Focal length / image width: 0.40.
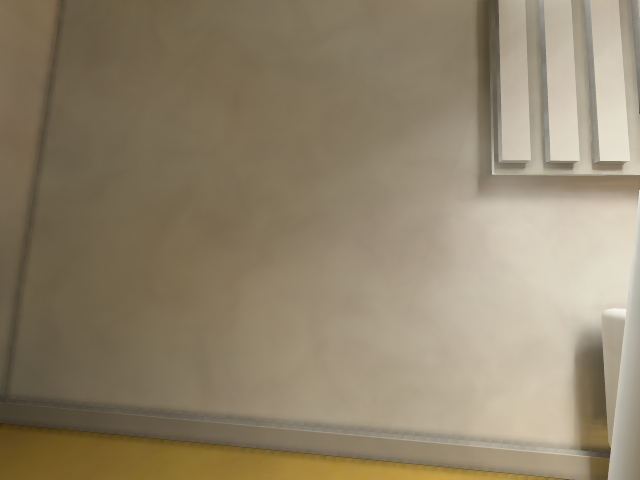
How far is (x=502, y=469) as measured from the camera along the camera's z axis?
3.789 ft

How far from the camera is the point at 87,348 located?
4.576 feet

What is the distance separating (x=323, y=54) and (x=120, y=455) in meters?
2.127

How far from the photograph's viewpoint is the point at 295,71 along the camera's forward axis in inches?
57.36

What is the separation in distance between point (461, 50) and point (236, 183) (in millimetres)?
1346

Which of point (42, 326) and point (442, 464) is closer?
point (442, 464)

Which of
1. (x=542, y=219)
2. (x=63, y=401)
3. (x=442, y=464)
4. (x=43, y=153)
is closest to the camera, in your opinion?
(x=442, y=464)

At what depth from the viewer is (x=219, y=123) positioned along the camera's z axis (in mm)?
1462

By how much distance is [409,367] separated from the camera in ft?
4.142

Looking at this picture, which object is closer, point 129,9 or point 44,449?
point 44,449

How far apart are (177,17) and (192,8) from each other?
0.327 ft

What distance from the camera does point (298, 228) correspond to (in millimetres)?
1370

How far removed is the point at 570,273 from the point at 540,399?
0.581 meters

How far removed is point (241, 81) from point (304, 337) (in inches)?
54.60

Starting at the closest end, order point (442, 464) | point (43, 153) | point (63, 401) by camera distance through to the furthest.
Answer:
point (442, 464), point (63, 401), point (43, 153)

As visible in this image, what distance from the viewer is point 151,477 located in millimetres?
1056

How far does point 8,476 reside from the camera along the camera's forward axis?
1033 millimetres

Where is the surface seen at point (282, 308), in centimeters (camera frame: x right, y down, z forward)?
(-18.4, 33.7, 133.6)

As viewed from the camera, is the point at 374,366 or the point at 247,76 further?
the point at 247,76

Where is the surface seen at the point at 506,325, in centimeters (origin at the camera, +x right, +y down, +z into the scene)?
(85.6, 39.2, 124.8)

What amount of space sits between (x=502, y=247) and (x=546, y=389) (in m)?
0.650

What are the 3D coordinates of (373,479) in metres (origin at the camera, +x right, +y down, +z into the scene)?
(0.215, 0.962, 1.092)

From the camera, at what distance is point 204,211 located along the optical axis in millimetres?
1419
